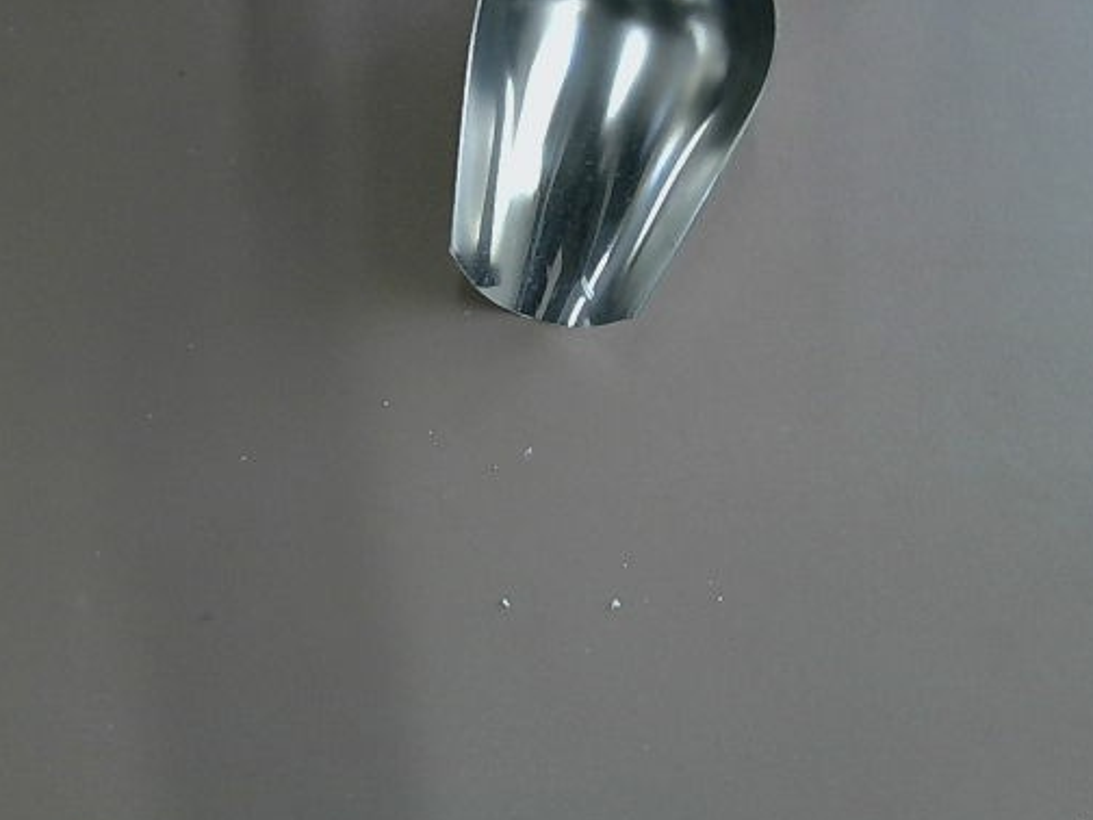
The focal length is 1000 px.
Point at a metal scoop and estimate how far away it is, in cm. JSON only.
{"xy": [623, 42], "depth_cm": 33.5}
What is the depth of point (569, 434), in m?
0.359
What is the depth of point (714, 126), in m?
0.331
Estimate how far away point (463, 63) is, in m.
0.357
